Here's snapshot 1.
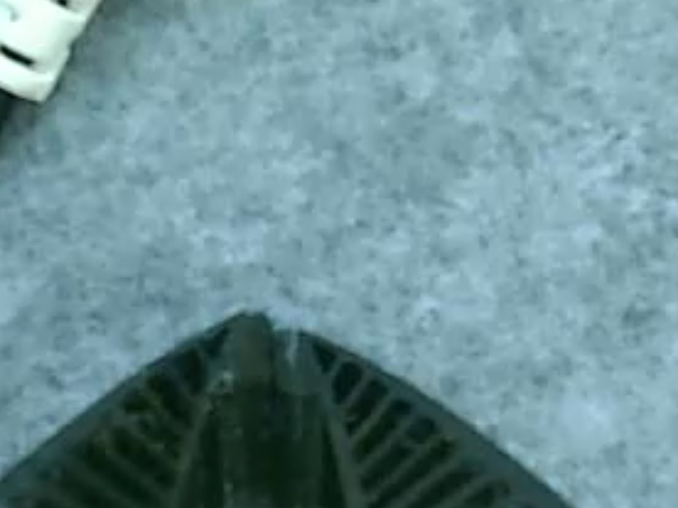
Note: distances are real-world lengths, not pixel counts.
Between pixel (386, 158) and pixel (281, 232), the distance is 1.4 cm.
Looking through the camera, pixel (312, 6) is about 11.8 cm away.
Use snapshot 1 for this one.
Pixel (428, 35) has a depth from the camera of 11.8 cm.
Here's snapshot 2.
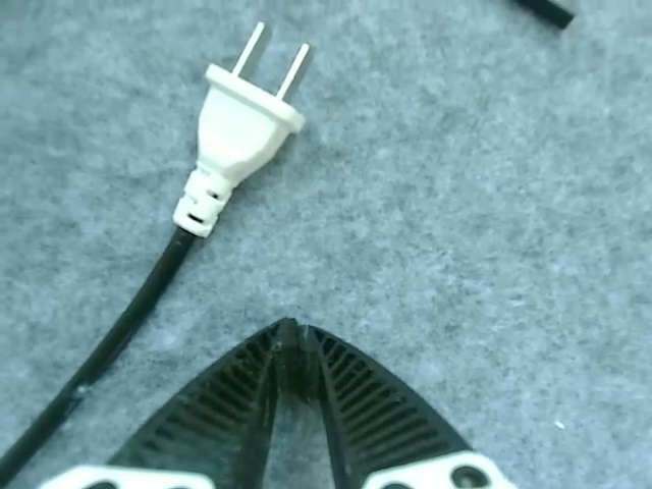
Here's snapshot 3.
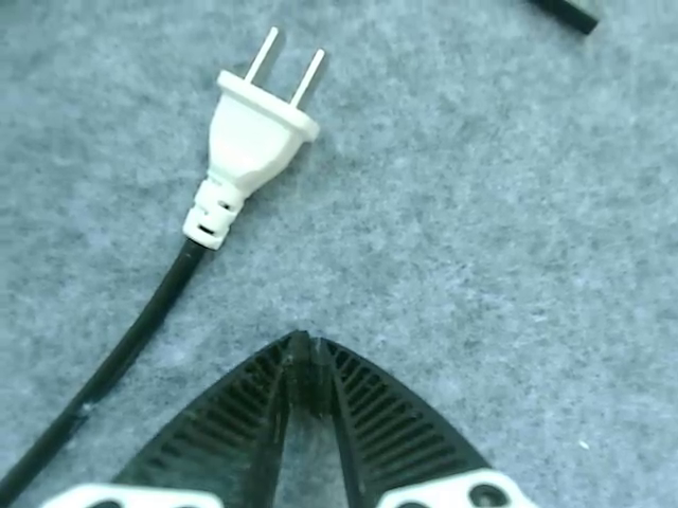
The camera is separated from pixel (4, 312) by 11.7 cm.
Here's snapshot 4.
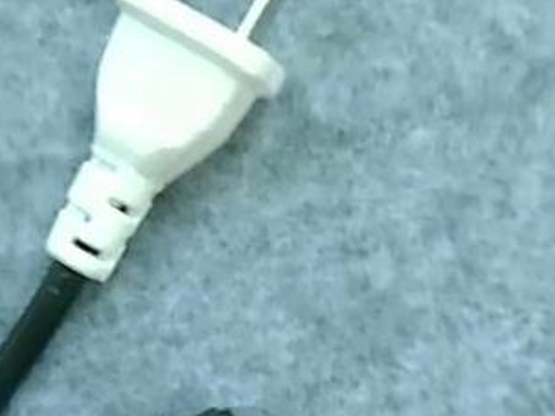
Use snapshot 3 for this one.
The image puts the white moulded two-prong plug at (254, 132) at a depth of 10.9 cm.
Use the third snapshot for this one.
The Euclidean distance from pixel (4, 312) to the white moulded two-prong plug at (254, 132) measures 7.6 cm.
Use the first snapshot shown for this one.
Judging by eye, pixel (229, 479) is 11.1 cm from the camera.
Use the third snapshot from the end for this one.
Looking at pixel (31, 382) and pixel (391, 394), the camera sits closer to pixel (391, 394).
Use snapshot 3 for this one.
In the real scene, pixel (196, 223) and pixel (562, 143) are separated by 9.4 cm, point to point.
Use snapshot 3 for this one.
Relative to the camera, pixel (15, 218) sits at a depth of 11.8 cm.
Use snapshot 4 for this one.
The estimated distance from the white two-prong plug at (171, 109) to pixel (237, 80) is 1.0 cm.
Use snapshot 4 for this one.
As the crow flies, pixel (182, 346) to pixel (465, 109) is 5.5 cm.
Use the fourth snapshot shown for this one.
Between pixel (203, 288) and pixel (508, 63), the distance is 5.7 cm.
